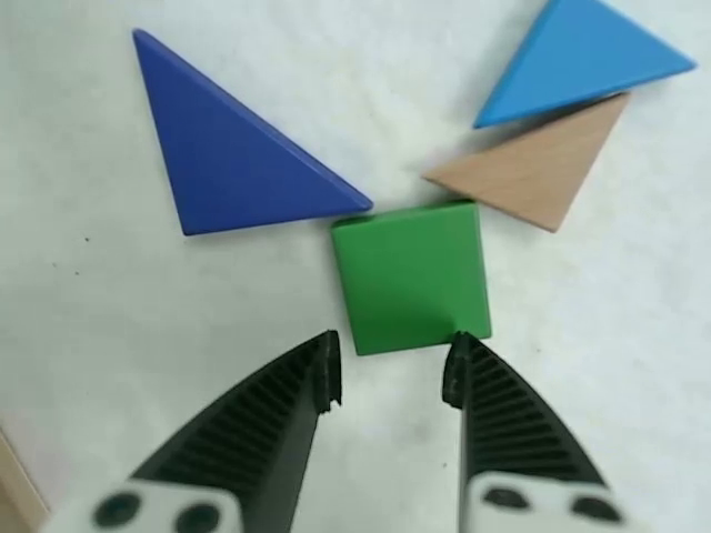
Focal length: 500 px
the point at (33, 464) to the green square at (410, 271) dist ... 5.5 inches
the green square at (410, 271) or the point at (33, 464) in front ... the green square at (410, 271)
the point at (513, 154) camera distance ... 4.4 inches
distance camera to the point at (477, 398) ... 4.1 inches
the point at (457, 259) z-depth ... 4.7 inches
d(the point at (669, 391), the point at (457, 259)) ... 2.8 inches
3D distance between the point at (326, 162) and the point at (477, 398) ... 2.6 inches
